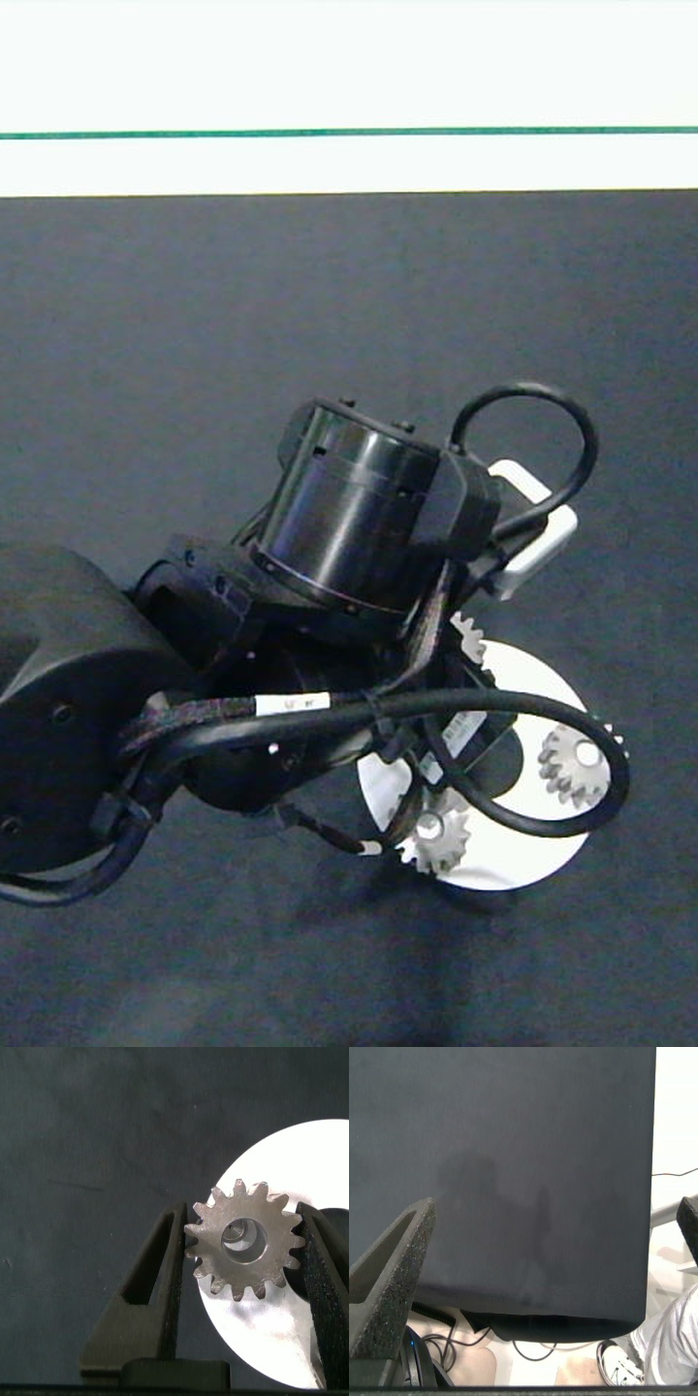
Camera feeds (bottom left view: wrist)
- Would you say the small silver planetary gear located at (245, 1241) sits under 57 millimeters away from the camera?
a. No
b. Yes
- a
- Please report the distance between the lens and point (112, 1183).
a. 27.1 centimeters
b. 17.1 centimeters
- b
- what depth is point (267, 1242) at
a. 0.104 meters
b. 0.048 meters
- a
